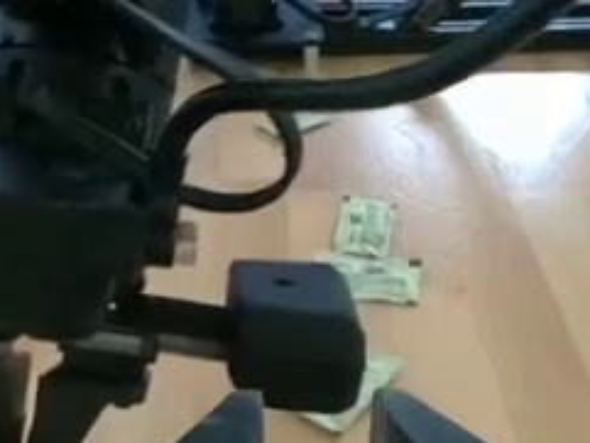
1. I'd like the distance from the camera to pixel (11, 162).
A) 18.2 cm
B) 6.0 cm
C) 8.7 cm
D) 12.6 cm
A) 18.2 cm
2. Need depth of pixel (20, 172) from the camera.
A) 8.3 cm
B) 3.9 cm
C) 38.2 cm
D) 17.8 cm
D) 17.8 cm
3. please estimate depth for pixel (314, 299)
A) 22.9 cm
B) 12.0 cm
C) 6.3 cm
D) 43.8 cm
A) 22.9 cm
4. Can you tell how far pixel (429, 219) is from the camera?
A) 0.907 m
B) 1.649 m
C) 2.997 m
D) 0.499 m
D) 0.499 m
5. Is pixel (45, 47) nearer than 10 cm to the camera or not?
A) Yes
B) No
B) No
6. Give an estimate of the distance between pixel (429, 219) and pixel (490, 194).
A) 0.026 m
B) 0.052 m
B) 0.052 m
